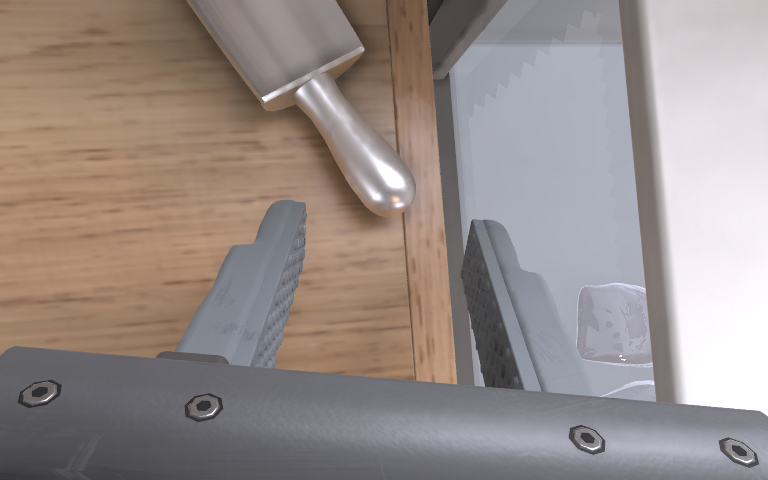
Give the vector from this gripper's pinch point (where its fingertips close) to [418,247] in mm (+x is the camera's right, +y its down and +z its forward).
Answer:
(14, 3, 59)

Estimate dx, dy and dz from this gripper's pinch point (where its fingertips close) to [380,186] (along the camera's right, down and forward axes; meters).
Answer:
(-0.002, -0.019, 0.029)

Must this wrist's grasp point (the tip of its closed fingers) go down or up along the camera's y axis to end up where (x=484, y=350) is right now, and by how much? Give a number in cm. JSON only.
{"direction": "down", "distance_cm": 2.6}

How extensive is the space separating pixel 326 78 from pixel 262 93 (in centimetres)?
2.5

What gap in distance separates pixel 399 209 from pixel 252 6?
10.2 cm

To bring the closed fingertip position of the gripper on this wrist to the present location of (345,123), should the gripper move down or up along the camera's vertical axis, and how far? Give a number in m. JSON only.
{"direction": "up", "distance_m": 0.042}

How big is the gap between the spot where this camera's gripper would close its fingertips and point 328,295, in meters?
0.060

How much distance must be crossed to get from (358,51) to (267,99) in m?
0.043

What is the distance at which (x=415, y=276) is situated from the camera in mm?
222

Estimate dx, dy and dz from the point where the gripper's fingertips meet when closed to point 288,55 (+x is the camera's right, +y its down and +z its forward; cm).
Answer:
(-3.9, -7.4, 5.0)

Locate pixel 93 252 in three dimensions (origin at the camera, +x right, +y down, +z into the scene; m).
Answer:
(-0.109, 0.005, 0.200)

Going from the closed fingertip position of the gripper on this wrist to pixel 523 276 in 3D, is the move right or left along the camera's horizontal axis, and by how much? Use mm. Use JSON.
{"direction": "right", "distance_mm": 34}

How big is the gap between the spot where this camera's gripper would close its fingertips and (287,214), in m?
0.032

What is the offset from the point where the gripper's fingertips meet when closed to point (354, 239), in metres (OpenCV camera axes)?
(-0.013, 0.000, 0.054)

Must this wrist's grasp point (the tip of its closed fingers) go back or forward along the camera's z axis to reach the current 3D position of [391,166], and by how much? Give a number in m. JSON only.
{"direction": "forward", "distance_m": 0.030}

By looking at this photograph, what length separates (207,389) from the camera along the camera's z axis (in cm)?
7.2

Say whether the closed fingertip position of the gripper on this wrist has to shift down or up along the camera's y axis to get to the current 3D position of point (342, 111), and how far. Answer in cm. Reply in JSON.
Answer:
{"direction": "up", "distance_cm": 4.7}

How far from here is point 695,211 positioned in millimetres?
156

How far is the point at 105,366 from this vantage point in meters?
0.073

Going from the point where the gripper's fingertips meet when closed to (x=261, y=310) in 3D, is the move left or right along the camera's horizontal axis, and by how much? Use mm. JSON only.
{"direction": "left", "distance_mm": 26}
